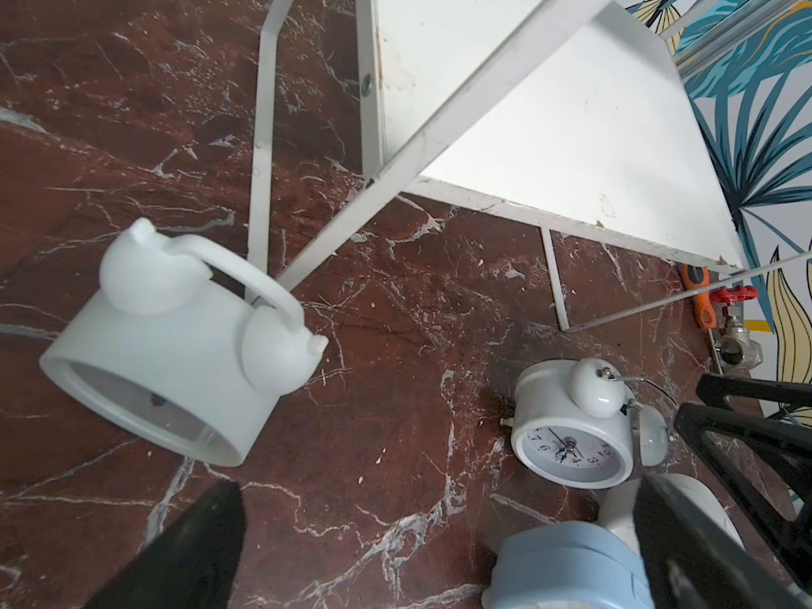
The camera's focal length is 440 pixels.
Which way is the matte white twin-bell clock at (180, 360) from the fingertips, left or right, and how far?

That's 0.091 m left.

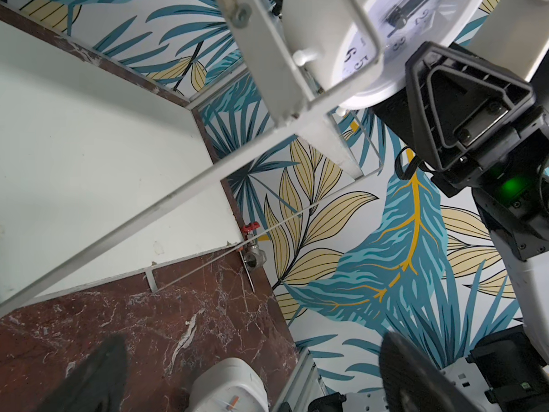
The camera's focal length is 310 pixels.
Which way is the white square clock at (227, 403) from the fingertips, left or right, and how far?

That's 0.033 m left.

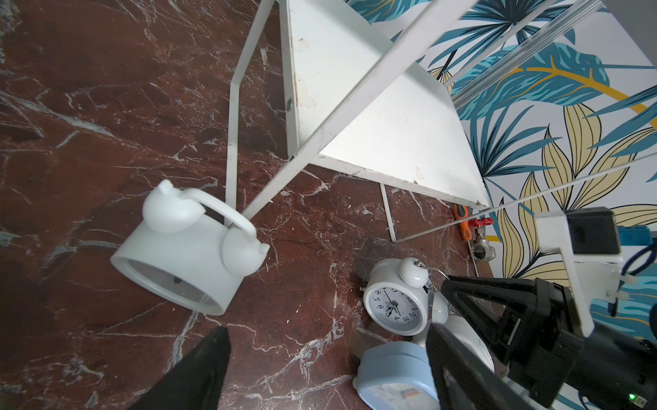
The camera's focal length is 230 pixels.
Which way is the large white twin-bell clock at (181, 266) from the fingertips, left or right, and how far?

That's 0.092 m left.

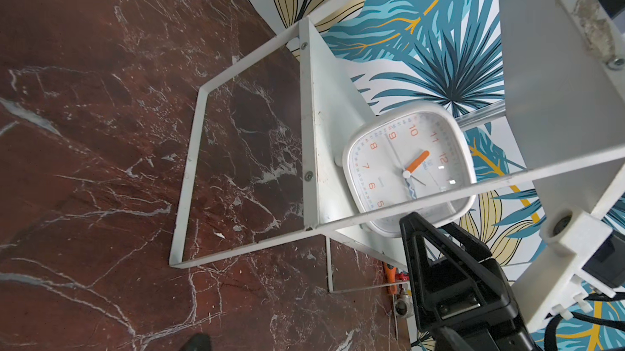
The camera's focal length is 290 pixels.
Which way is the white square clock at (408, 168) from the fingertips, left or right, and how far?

That's 0.069 m right.

